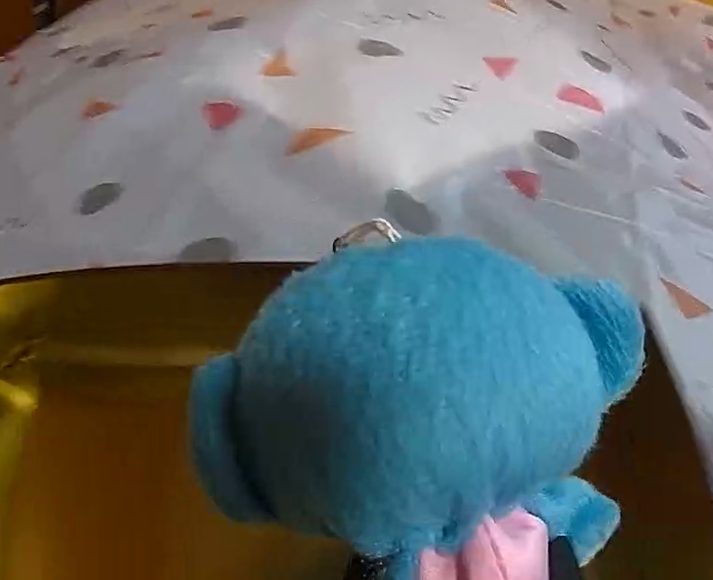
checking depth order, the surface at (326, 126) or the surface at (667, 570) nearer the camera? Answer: The surface at (667, 570).
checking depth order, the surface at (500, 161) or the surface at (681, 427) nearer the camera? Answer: The surface at (681, 427).
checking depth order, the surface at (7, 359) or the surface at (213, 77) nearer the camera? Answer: The surface at (7, 359).
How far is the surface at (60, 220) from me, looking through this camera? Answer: Around 11.1 in.
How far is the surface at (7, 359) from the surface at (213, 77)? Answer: Around 9.4 in.
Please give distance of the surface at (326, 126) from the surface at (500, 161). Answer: Around 4.1 in.
